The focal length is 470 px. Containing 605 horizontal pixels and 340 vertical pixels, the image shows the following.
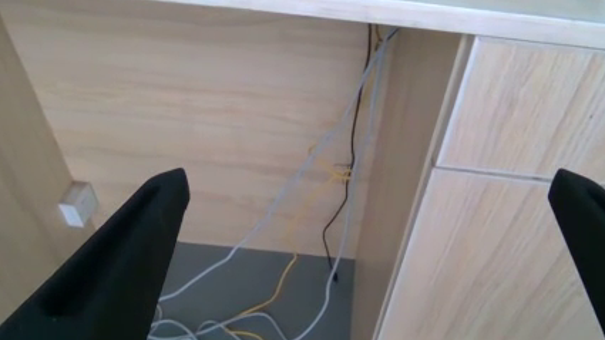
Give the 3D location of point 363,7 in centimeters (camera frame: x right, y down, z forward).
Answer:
(4.4, -11.4, 34.2)

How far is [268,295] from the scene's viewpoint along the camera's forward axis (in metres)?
1.252

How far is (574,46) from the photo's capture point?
0.339 metres

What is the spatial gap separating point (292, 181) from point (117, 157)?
43.2 cm

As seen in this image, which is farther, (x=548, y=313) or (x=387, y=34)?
(x=387, y=34)

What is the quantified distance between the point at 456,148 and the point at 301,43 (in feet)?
1.899

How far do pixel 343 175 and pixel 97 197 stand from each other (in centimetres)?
67.5

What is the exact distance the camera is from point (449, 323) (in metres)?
0.612

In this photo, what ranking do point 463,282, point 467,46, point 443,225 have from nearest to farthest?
point 467,46, point 443,225, point 463,282

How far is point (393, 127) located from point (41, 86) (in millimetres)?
807

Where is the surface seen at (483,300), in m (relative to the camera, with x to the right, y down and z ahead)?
(0.225, 0.163, 0.568)

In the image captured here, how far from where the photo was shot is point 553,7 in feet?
1.127

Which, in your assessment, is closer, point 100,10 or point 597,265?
point 597,265

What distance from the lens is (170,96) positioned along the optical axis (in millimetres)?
1061

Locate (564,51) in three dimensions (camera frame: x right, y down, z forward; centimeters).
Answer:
(19.3, -8.7, 34.3)

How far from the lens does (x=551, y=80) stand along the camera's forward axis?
0.360 meters

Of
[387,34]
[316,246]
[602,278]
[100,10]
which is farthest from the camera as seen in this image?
[316,246]

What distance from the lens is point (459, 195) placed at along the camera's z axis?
0.453 m

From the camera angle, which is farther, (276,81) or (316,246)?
(316,246)

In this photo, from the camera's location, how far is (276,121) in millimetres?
1061

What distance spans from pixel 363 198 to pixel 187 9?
56.7cm

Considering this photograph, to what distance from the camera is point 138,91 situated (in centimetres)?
106.4

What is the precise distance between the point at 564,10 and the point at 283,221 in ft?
3.286
